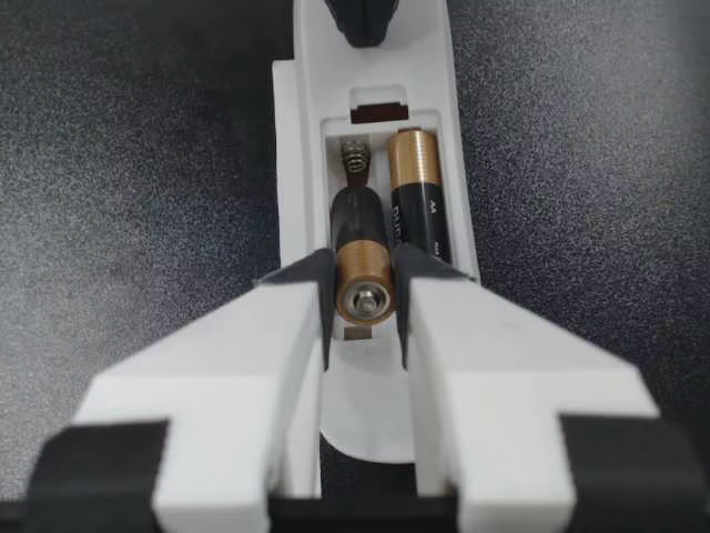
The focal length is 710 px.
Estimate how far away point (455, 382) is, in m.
0.067
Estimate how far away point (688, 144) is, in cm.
21.4
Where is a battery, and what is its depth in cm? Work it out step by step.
Pixel: (415, 174)
Endpoints: (392, 200), (442, 194)
Size in the image = sqrt((442 - 392)^2 + (200 - 194)^2) = 50 px
Physical size ≈ 1.3 cm
Depth = focal length * physical size / size in the image = 710 * 1.3 / 50 = 18.5 cm
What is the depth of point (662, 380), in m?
0.191
